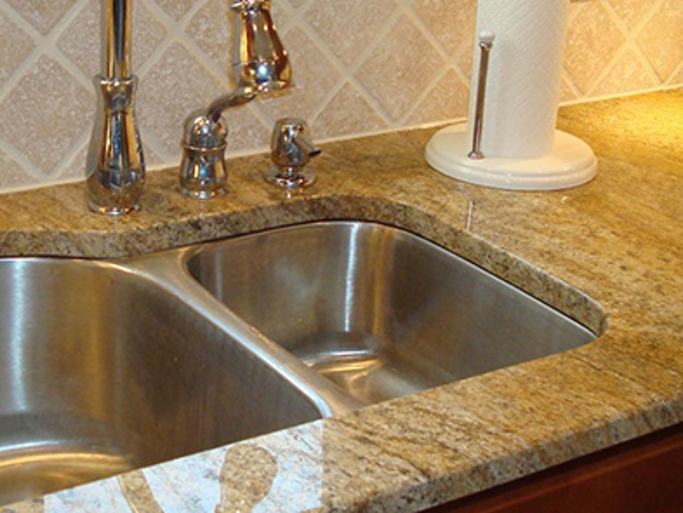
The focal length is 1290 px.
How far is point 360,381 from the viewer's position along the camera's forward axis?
1.42m

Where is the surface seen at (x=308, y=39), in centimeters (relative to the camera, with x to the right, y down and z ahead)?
(-4, -25, 151)

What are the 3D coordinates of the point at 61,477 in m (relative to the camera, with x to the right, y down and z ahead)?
(-0.28, 0.22, 1.25)

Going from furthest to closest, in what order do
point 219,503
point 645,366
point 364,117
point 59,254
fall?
point 364,117, point 59,254, point 645,366, point 219,503

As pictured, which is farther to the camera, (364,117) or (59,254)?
(364,117)

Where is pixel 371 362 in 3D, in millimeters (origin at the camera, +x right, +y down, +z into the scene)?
(32, 118, 1442)

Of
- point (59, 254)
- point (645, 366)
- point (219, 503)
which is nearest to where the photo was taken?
point (219, 503)

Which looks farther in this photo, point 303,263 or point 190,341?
point 303,263

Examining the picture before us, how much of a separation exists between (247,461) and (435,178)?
64 cm

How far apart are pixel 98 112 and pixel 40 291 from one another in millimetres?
190

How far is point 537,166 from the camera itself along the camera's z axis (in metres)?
1.46

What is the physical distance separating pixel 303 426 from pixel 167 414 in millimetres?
314

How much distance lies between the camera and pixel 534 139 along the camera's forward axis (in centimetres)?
148

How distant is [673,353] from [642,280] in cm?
15

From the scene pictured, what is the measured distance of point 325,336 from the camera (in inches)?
56.8

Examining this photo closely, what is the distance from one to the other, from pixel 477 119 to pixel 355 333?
28 centimetres

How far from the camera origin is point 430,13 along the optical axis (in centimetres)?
160

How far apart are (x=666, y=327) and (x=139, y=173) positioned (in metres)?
0.54

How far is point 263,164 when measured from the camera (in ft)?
4.88

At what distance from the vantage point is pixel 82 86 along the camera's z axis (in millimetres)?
1371

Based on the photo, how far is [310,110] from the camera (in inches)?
60.7

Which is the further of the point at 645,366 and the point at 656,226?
the point at 656,226

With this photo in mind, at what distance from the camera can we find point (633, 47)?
1828 mm
